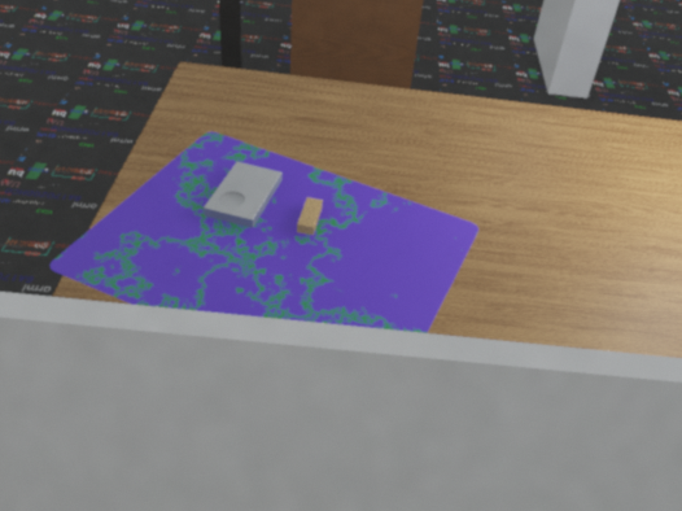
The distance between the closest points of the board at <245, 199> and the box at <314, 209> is 5.7cm.
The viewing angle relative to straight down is 46°.
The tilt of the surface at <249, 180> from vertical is 90°.
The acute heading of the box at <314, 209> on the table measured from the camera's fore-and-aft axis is 7°.
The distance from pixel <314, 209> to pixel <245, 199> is 10.5cm.
